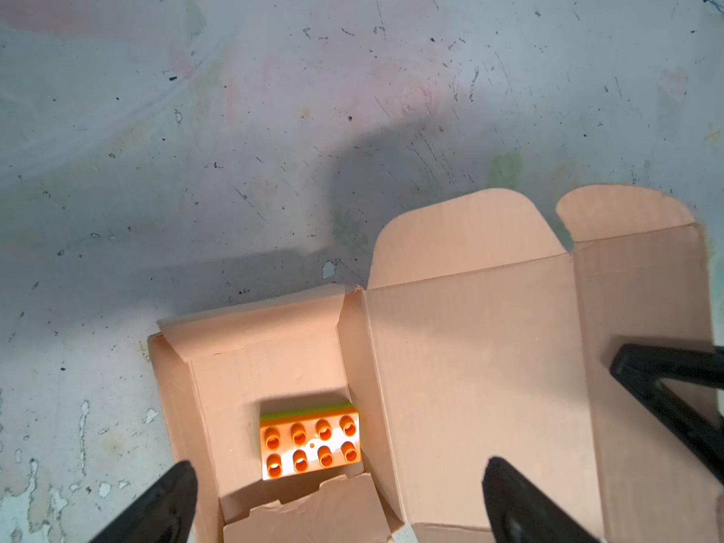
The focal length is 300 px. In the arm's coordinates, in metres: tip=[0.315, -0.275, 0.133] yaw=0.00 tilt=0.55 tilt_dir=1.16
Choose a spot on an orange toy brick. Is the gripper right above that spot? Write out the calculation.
Orange toy brick: at (308, 440)
Spot straight below the gripper: (293, 381)
Offset right in the image ≈ 0.007 m
Offset up in the image ≈ -0.029 m
Image right, in the arm's axes = (cos(yaw), sin(yaw)) = (cos(0.00), sin(0.00)) = (1.000, 0.000)
Image up, in the arm's axes = (-sin(yaw), cos(yaw)) = (0.000, 1.000)
Move = offset right * image right + offset up * image up = 0.007 * (1.000, 0.000) + (-0.029) * (0.000, 1.000) = (0.007, -0.029) m
Target = tip + move = (0.315, -0.275) + (0.007, -0.029) = (0.322, -0.304) m
Distance to move = sqrt(0.007^2 + (-0.029)^2) = 0.030 m
Lined up (within 0.02 m)? 0.030 >= 0.02, so no
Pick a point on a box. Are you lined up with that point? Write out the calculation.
Box: at (468, 353)
Spot straight below the gripper: (293, 381)
Offset right in the image ≈ 0.082 m
Offset up in the image ≈ 0.025 m
Image right, in the arm's axes = (cos(yaw), sin(yaw)) = (cos(0.00), sin(0.00)) = (1.000, 0.000)
Image up, in the arm's axes = (-sin(yaw), cos(yaw)) = (0.000, 1.000)
Move = offset right * image right + offset up * image up = 0.082 * (1.000, 0.000) + 0.025 * (0.000, 1.000) = (0.082, 0.025) m
Target = tip + move = (0.315, -0.275) + (0.082, 0.025) = (0.397, -0.250) m
Distance to move = sqrt(0.082^2 + 0.025^2) = 0.086 m
Lined up (within 0.02 m)? 0.086 >= 0.02, so no
